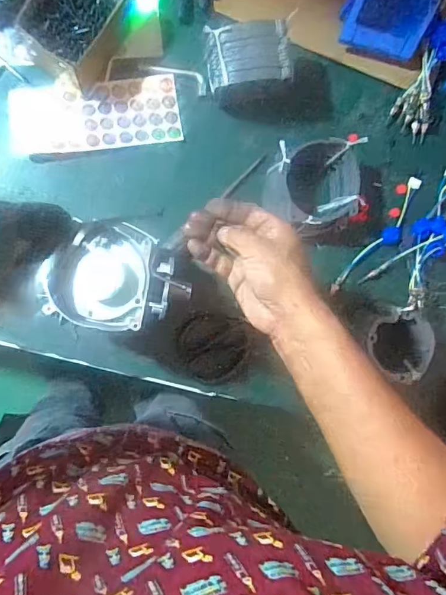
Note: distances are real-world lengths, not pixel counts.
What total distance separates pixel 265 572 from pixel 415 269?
0.605 m

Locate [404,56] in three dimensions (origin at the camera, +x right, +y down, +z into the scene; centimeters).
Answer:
(27.1, -36.5, 70.6)

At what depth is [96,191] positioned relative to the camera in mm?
683

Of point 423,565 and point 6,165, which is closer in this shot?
point 423,565

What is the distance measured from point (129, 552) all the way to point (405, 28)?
75.9 centimetres

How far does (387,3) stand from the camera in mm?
681

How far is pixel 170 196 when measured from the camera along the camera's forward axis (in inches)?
27.50

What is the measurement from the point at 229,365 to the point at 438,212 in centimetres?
41.1

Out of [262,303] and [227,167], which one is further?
[227,167]

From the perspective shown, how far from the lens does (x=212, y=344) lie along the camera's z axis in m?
0.721

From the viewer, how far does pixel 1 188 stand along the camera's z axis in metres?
0.663

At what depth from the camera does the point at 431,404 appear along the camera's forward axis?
0.810 m

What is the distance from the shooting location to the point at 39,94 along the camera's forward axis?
0.658m

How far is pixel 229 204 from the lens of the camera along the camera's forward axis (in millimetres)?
473

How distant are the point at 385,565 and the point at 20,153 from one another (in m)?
0.658

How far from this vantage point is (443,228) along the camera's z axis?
2.474 ft

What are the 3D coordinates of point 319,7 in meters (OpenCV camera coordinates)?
(0.147, -0.449, 0.709)

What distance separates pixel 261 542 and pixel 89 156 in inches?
22.66

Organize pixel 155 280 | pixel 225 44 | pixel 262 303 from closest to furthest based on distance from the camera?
pixel 262 303 < pixel 155 280 < pixel 225 44

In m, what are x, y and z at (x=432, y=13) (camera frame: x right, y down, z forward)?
(0.300, -0.410, 0.675)

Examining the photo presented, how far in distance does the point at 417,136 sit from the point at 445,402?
16.94 inches

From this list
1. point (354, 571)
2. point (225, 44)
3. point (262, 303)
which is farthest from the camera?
point (225, 44)
